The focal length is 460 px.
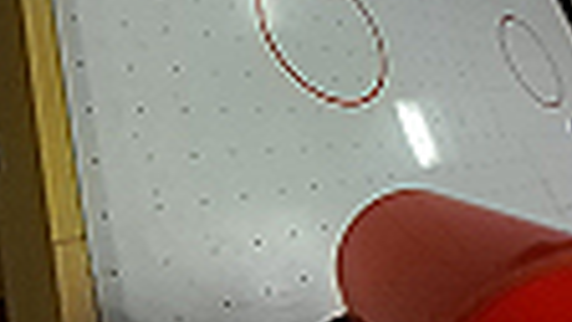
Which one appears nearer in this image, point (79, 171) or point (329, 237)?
point (79, 171)

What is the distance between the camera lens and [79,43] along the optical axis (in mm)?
232

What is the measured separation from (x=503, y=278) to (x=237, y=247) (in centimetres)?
18.1

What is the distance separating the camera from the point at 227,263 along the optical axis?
0.24m

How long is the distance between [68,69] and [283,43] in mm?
146

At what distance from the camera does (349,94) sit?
1.126ft

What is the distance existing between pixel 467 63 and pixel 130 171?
37.0cm

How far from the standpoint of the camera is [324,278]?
0.27 m

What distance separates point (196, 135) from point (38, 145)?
0.08m

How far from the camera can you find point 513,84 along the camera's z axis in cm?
51.5

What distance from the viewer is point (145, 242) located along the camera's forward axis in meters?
0.22

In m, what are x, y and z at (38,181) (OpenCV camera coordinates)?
(-0.109, 0.009, 0.204)

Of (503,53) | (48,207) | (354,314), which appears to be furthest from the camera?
(503,53)

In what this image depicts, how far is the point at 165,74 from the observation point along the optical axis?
25.6 cm

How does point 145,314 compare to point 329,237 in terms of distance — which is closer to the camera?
point 145,314

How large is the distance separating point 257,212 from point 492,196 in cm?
24.6

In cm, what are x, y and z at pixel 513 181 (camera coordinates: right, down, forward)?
(21.4, 1.9, 44.1)

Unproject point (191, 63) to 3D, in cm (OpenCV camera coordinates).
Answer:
(-5.5, -5.7, 26.8)

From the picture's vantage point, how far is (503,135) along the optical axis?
0.46 meters

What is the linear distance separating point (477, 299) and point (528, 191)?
0.42 m

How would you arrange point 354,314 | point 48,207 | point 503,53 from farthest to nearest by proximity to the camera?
point 503,53 → point 48,207 → point 354,314

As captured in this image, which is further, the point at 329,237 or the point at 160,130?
the point at 329,237

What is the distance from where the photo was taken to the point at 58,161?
205 millimetres
